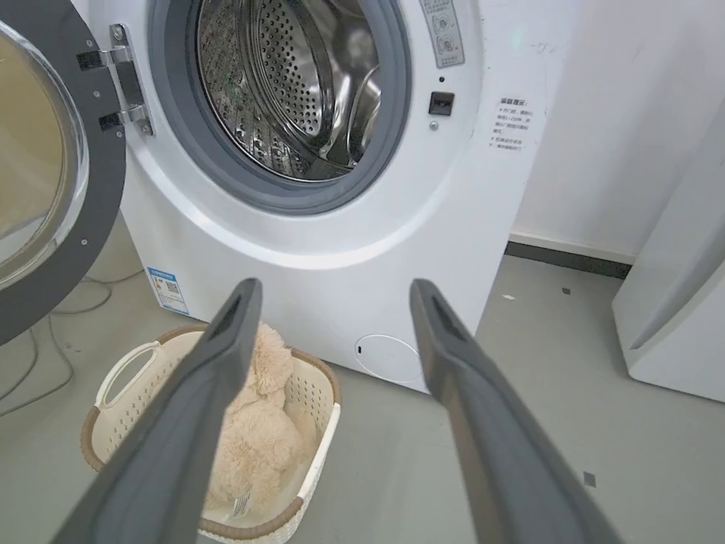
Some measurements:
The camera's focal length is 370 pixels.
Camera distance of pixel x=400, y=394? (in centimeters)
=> It's roughly 66.3 centimeters from the lens.
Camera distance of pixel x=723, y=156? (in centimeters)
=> It's roughly 54.9 centimeters from the lens.
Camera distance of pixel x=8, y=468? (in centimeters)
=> It's roughly 51.2 centimeters from the lens.
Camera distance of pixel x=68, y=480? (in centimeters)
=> It's roughly 50.7 centimeters from the lens.
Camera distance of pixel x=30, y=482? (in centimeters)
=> It's roughly 50.0 centimeters from the lens.
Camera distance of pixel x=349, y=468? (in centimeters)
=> It's roughly 55.6 centimeters from the lens.
